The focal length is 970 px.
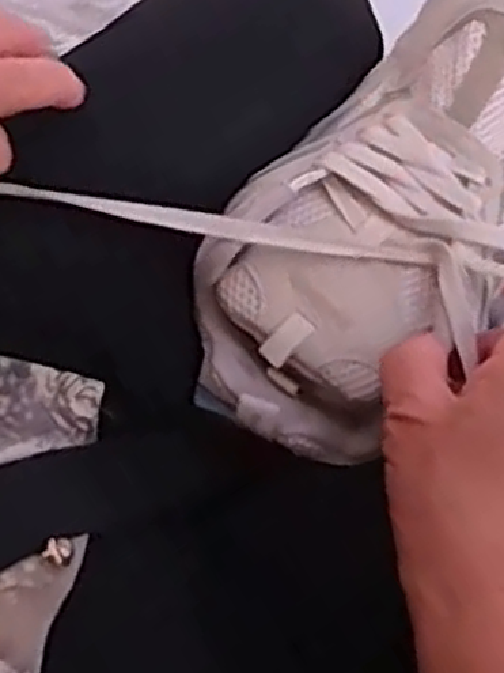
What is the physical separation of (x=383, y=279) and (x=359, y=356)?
32mm

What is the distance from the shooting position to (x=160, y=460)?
39.9 centimetres

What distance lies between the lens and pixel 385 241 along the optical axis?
377 millimetres

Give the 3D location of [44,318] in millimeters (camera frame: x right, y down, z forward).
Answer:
(-96, -9, 458)

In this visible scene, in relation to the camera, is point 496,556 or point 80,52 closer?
point 496,556

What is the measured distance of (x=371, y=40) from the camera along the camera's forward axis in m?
0.435

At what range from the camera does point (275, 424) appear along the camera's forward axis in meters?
0.391

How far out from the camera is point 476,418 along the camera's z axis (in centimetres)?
30.4

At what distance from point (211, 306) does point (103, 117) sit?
0.092 m

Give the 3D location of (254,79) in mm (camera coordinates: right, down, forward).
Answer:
(1, -113, 421)

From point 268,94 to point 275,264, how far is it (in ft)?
0.280

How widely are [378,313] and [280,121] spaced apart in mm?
102

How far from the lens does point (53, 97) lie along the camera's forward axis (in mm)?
368

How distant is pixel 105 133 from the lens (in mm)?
406

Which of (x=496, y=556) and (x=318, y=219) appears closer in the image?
(x=496, y=556)

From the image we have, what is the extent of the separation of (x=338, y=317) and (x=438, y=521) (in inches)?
4.11

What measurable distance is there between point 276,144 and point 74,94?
0.089 metres

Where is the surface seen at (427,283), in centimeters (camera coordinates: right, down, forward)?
(6.8, -2.1, 37.4)

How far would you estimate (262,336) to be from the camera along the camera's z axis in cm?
38.5

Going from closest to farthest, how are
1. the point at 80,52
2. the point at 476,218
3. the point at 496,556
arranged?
the point at 496,556 < the point at 476,218 < the point at 80,52

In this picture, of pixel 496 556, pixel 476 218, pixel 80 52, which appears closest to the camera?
pixel 496 556

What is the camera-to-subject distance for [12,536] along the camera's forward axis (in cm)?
30.0
